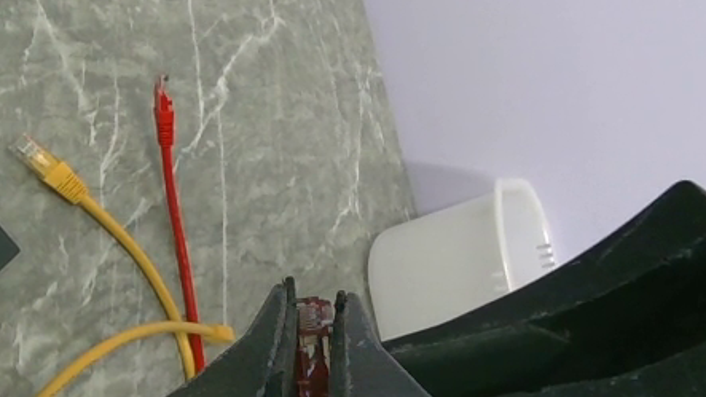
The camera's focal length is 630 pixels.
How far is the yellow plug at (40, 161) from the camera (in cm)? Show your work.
True span ≈ 4.1 cm
Edge pixels: (16, 142), (85, 196)
Span in pixels = √((85 − 16)² + (196 − 142)²) = 88 px
Depth = focal length × true span ÷ span in pixels = 630 × 4.1 ÷ 88 = 29.4 cm
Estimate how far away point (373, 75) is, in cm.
77.5
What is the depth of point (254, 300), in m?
0.45
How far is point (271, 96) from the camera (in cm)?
53.8
